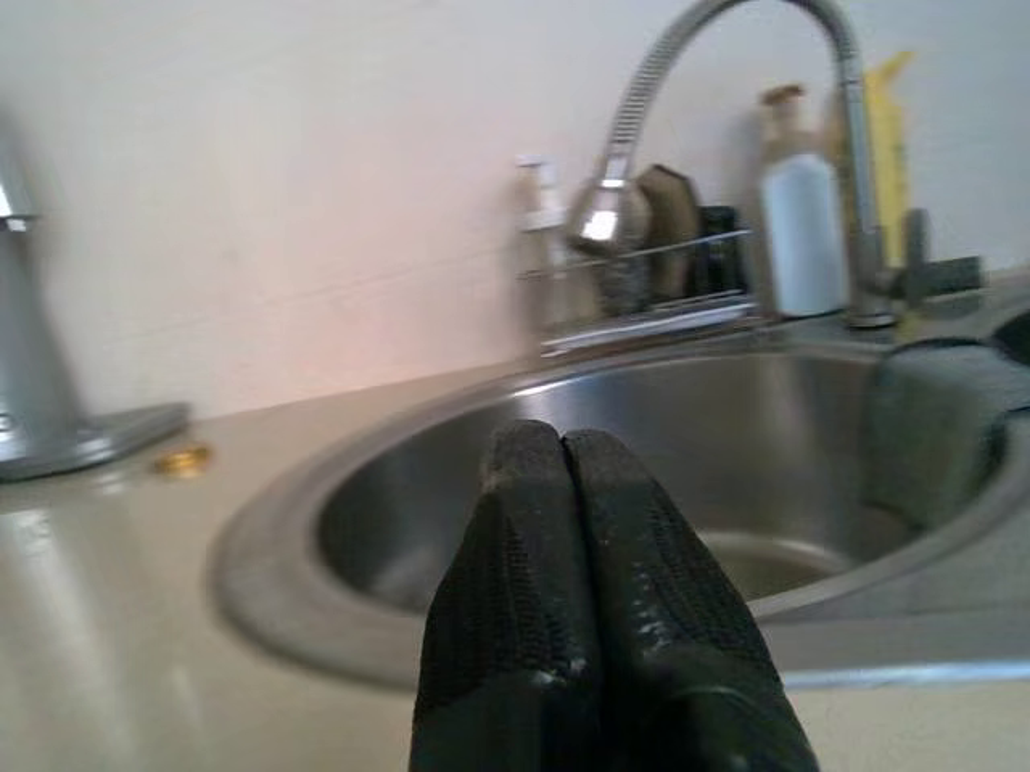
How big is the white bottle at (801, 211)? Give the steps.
True span ≈ 18.9 cm
Endpoints: (787, 87), (813, 314)
Apparent span = √((813 - 787)² + (314 - 87)²) = 228 px
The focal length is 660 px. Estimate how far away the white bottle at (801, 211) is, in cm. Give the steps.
Depth = focal length · true span / apparent span = 660 · 18.9 / 228 = 54.7 cm
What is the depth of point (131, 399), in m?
0.760
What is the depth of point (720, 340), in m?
0.553
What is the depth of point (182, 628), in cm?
28.3
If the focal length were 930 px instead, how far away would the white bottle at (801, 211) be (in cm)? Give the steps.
Depth = focal length · true span / apparent span = 930 · 18.9 / 228 = 77.1 cm
